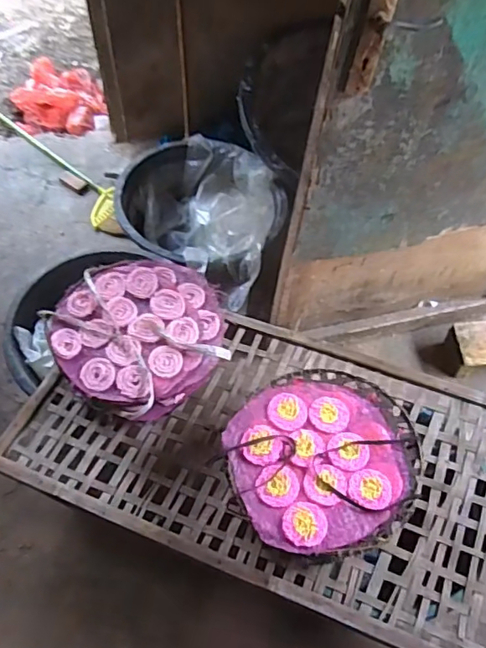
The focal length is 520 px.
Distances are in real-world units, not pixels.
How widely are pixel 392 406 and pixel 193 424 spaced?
17.33 inches

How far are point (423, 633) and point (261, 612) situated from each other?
400mm

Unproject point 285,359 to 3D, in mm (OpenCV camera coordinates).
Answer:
(100, 90, 1250)

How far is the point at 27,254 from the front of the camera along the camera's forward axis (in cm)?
167.6

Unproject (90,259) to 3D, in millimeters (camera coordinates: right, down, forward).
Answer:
(-420, -170, 1428)

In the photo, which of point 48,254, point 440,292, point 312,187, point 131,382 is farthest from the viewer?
point 48,254

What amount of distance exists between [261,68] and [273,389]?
1.063 meters

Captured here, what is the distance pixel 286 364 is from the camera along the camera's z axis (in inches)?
49.01

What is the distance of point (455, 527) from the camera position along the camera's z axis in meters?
1.031

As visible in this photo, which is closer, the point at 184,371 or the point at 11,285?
the point at 184,371

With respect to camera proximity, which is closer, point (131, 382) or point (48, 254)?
point (131, 382)

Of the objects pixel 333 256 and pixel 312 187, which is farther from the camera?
pixel 333 256

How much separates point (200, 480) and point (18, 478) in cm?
39.4

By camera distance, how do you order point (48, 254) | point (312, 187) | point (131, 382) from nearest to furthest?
point (312, 187) → point (131, 382) → point (48, 254)

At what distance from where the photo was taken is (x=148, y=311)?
1.188 m

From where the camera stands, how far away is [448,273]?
1.433m

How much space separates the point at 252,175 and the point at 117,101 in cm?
52.4

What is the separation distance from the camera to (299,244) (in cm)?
109.3

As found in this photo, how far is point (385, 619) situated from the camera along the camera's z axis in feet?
3.053

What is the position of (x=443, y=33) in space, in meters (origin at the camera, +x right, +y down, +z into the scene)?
(0.286, -0.413, 0.795)

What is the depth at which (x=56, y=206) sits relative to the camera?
69.19 inches

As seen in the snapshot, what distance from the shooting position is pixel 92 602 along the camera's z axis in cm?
116.5

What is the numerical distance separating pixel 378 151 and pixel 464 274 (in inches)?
25.77
